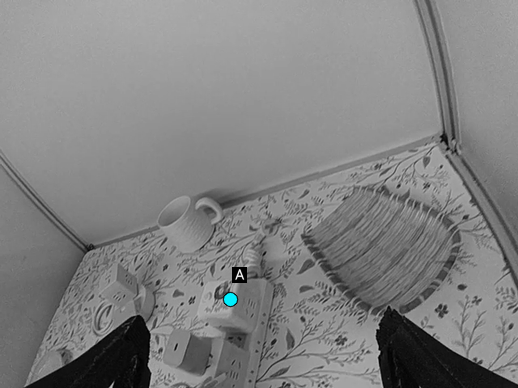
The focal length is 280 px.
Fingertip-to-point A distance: 23.4 cm.
